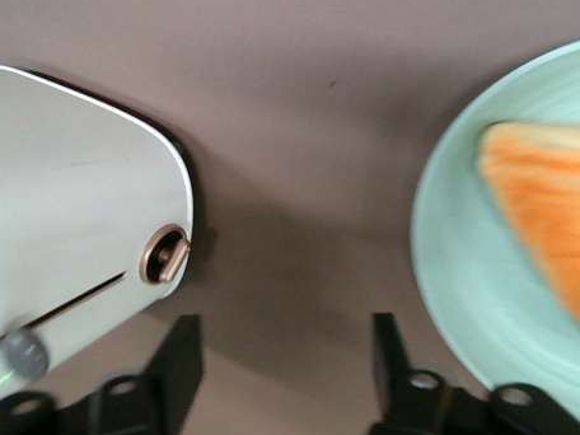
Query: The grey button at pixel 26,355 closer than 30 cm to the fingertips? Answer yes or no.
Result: yes
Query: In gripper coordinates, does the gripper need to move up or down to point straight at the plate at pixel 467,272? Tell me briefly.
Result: Go down.
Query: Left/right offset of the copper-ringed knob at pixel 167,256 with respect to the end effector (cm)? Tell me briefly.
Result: 8.9 cm to the left or so.
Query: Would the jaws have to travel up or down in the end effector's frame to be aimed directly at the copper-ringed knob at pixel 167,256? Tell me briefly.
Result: The gripper should go down.
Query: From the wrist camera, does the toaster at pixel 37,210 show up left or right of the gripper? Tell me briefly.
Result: Left, as far as I can tell.
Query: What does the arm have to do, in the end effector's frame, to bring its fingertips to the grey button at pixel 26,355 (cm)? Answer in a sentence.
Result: The gripper should go 12.2 cm to the left, 4.2 cm down and 5.6 cm forward.
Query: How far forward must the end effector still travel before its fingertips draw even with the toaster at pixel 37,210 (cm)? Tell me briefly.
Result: That'd be 7.7 cm.
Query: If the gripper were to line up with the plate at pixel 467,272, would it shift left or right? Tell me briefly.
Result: Right, as far as I can tell.
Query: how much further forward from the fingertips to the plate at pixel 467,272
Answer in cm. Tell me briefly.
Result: That'd be 10.7 cm.
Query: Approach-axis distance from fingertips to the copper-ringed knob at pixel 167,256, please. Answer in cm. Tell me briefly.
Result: 15.3 cm.
